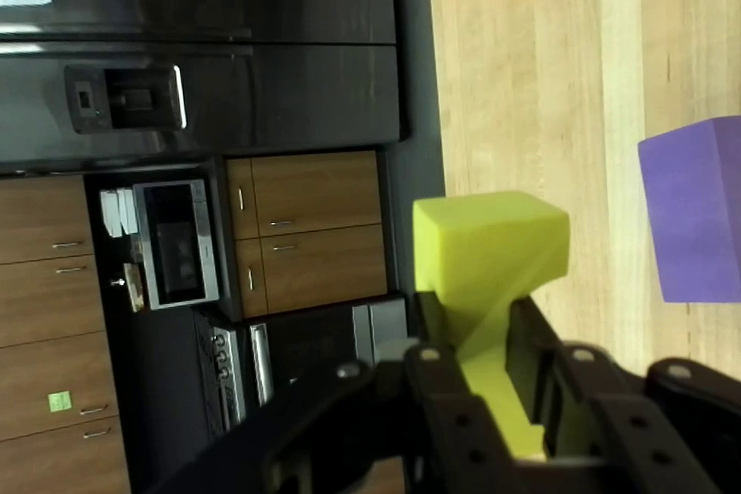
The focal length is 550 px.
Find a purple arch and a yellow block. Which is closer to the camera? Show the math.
Purple arch: pixel (708, 218), depth: about 23.3 cm
Yellow block: pixel (488, 246), depth: about 15.2 cm
Depths: 15.2 < 23.3
Answer: yellow block
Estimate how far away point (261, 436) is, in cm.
9.7
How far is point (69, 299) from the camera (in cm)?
241.1
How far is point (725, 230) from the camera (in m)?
0.227
